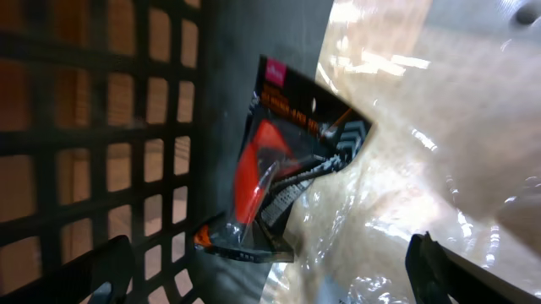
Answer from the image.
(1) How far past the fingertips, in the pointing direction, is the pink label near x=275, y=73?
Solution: Looks like 98 mm.
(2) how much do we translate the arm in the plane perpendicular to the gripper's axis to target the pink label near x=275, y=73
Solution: Slide 3 mm right and 43 mm up.
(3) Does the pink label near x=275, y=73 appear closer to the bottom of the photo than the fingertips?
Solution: No.
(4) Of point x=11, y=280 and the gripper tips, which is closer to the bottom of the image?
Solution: Point x=11, y=280 is nearer the bottom of the image than the gripper tips.
